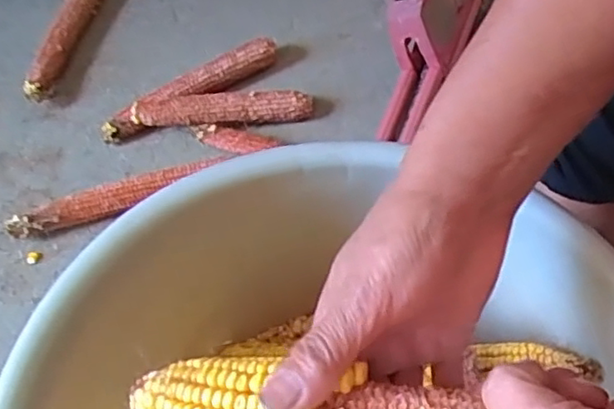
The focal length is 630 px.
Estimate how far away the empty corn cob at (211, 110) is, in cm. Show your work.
Endpoints: (130, 110), (314, 105)
Physical span ≈ 21.8 cm
Apparent span = √((314 - 130)² + (110 - 105)²) = 184 px
Depth = focal length · physical span / apparent span = 630 · 21.8 / 184 = 74.6 cm
